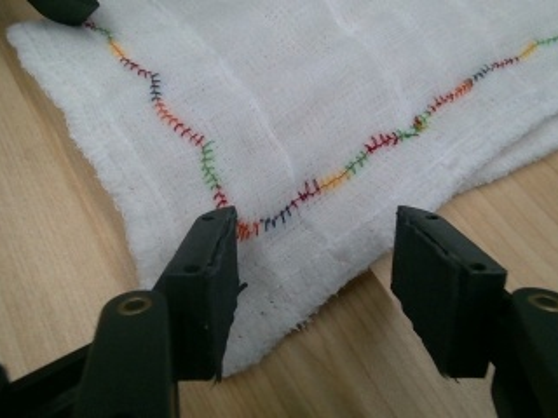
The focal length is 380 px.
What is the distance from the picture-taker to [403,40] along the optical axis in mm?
144

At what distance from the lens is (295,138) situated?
125mm

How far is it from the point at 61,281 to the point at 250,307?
53mm

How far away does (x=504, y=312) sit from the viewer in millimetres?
65

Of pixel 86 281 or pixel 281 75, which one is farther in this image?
pixel 281 75

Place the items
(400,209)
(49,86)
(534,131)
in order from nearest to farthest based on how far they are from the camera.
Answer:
(400,209) → (49,86) → (534,131)

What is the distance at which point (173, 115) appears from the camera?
109 mm

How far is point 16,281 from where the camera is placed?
10.4 cm

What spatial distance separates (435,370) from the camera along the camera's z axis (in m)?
0.103

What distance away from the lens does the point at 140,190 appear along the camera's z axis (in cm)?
9.9

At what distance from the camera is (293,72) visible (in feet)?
0.437

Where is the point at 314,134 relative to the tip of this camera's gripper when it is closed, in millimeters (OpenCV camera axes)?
(2, -33, 14)

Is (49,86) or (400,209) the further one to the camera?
(49,86)

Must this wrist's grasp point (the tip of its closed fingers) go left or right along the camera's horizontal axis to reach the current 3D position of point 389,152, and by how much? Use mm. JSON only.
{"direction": "right", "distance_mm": 27}

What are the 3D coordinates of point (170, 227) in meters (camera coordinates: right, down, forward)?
(-0.028, 0.005, 0.097)

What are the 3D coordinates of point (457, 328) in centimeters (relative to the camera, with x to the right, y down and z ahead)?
(3.3, 2.2, 6.8)

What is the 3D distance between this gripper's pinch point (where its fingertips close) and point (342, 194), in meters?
0.017

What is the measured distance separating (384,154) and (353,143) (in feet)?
0.037

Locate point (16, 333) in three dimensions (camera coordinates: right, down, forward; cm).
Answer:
(-6.8, 3.3, 9.9)

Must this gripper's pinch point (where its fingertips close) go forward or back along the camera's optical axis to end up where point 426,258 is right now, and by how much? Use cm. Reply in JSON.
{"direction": "back", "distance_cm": 3.4}

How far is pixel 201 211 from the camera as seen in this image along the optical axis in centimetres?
9.9

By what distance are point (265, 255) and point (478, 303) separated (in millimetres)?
52

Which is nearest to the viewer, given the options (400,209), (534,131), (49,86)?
(400,209)

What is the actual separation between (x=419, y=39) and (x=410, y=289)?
0.348ft

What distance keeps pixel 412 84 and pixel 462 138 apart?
2.7 cm

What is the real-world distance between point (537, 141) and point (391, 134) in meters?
0.058

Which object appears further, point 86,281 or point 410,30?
point 410,30
